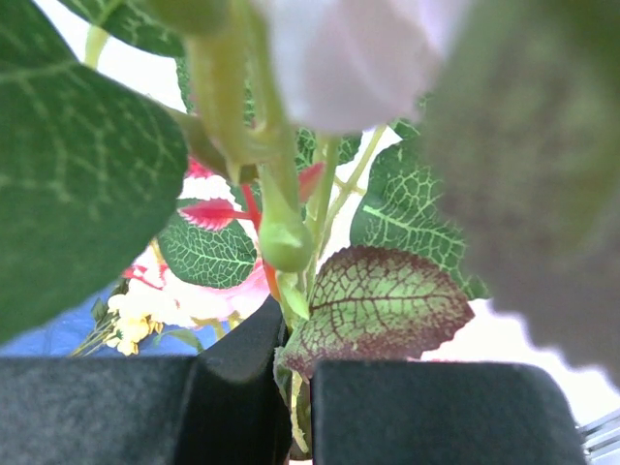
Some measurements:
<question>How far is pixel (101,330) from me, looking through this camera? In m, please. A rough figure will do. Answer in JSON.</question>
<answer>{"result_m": 0.66}</answer>
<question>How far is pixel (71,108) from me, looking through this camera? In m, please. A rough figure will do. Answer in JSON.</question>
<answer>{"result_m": 0.05}</answer>
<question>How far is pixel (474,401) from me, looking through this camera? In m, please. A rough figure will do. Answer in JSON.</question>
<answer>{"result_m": 0.03}</answer>
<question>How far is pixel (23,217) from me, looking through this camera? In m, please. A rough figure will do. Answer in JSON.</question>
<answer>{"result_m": 0.04}</answer>
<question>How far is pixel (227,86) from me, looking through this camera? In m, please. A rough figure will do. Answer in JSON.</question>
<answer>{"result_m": 0.06}</answer>
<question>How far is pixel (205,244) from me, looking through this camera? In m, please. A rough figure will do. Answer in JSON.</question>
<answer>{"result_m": 0.14}</answer>
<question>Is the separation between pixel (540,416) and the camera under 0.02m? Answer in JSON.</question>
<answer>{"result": false}</answer>
